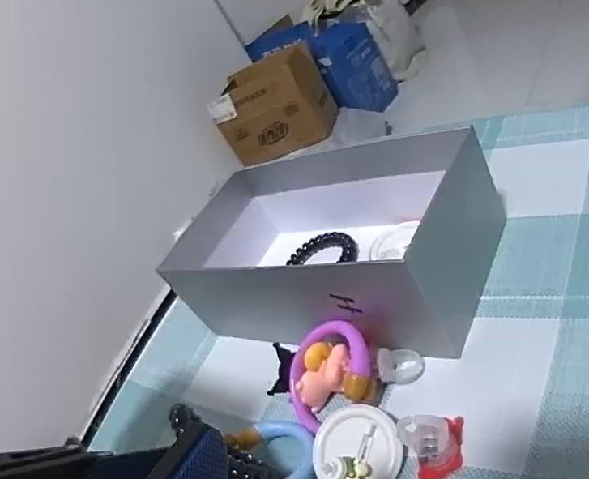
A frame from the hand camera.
Is the surface at (491, 157) or is the surface at (564, 55) the farther one from the camera? -> That would be the surface at (564, 55).
Which of these two is further from the camera: the surface at (142, 302), the surface at (147, 425)? -> the surface at (142, 302)
What distance separates the surface at (208, 319) from the camera? In cm, please. -> That's 31.7 cm.
How far away from the viewer does the surface at (220, 284) sit? In cm, please. -> I'd say 26.8 cm.
Not the pixel distance, the real one: how far is the surface at (491, 157) from the surface at (220, 284)? In cm, please. -> Best guess: 19.2 cm.
Depth to the surface at (61, 36), please. In cm, please. -> 102.2 cm.
Using depth, how far is the surface at (208, 319) from the surface at (564, 55)? In cm, please. -> I get 135.7 cm.
